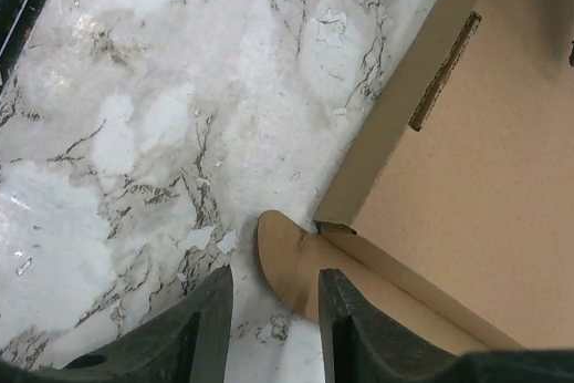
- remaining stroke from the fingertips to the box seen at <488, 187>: 2.7 centimetres
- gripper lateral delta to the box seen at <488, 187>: Right 7.7 centimetres
